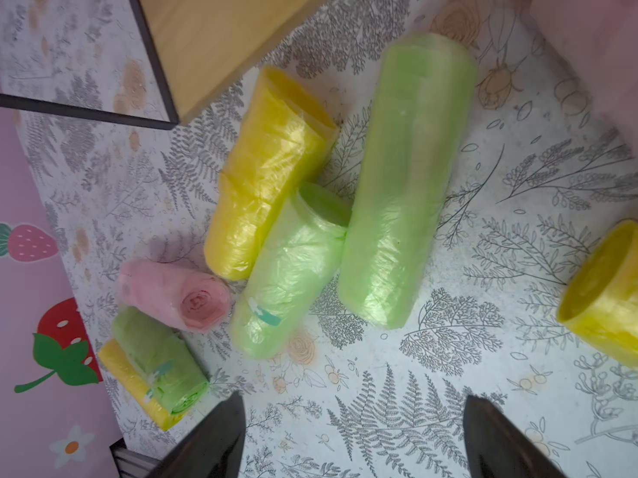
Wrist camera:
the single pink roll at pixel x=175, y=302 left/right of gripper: Left.
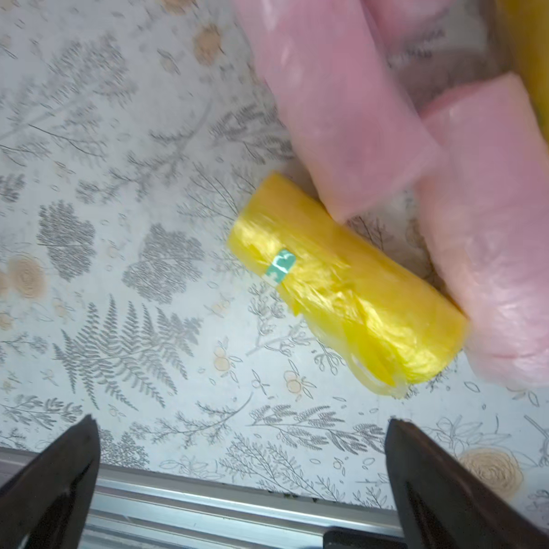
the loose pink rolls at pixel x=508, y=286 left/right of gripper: Right.
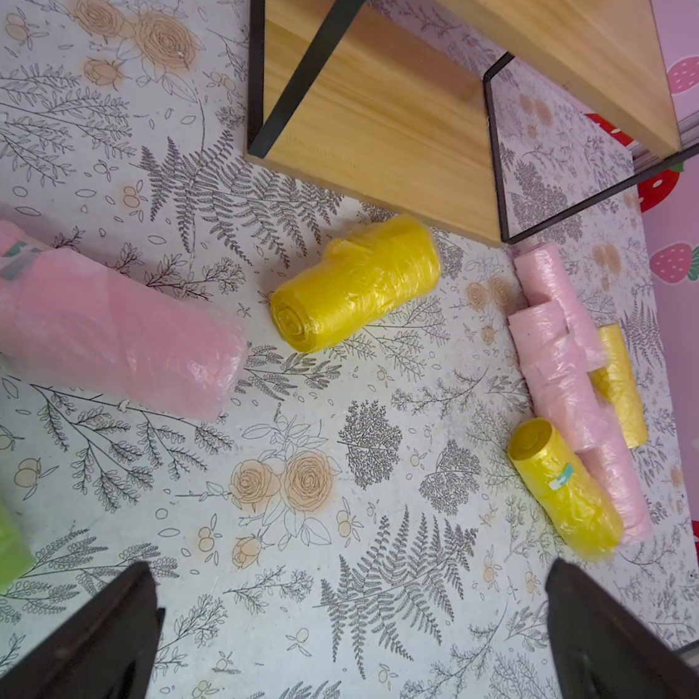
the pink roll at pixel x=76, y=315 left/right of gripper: Left.
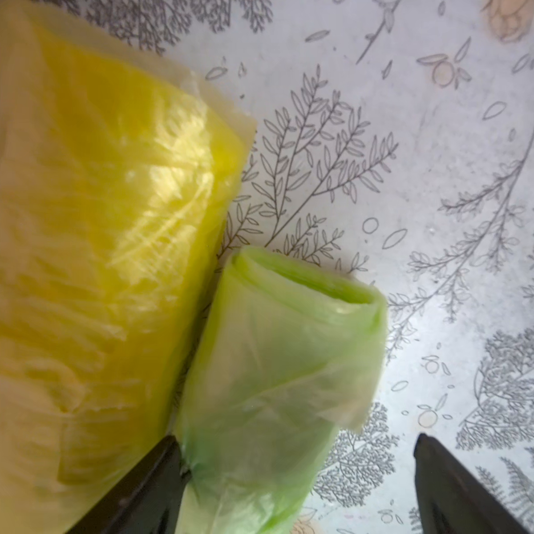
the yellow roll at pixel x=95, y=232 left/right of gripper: Left.
